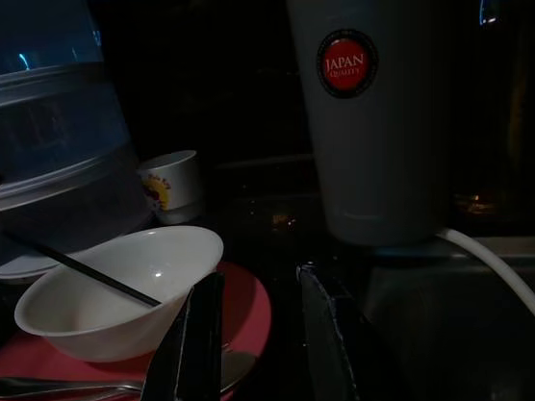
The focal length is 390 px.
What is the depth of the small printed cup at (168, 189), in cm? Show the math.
True size ≈ 7.1 cm
Opposite edges: (147, 195), (200, 181)
Size in pixels = √((200 − 147)² + (195 − 181)²) = 55 px
Distance = focal length × true size / size in pixels = 390 × 7.1 / 55 = 50.3 cm
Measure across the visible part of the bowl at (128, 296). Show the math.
True size ≈ 12.7 cm
Opposite edges: (34, 334), (220, 260)
Size in pixels = √((220 − 34)² + (334 − 260)²) = 200 px
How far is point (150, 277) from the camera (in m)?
0.340
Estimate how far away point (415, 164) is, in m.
0.305
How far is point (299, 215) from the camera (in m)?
0.447
